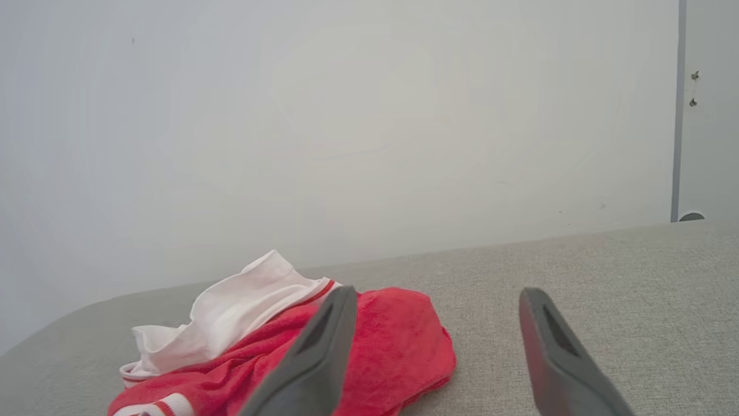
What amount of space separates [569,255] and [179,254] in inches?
28.43

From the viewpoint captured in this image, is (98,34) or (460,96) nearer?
(460,96)

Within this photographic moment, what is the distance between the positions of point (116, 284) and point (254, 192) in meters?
0.417

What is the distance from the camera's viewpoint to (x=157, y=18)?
2.179 ft

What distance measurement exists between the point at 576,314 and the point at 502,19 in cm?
40.8

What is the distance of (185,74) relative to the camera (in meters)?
0.688

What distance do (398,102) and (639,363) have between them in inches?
18.64

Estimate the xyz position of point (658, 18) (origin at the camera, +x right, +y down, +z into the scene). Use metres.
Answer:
(0.367, -0.245, 0.487)

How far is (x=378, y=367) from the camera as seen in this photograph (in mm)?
223

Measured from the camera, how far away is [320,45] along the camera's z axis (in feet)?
2.017

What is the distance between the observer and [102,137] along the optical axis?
0.779 m

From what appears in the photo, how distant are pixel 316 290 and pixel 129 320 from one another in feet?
1.284

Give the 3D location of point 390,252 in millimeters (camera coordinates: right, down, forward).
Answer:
(37, 78, 723)

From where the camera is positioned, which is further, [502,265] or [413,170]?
[413,170]

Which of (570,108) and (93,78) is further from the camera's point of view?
(93,78)

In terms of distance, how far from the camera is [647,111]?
1.733 ft

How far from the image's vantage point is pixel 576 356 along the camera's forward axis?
7.5 cm

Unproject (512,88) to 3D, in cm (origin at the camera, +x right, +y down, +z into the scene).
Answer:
(20.0, -16.8, 56.7)

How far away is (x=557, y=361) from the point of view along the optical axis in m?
0.075

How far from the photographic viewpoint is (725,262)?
0.310 meters

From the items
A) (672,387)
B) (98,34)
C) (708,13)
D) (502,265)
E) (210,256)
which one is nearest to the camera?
(672,387)

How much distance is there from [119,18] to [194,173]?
0.250 meters

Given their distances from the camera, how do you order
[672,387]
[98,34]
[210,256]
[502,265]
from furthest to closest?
[210,256] → [98,34] → [502,265] → [672,387]
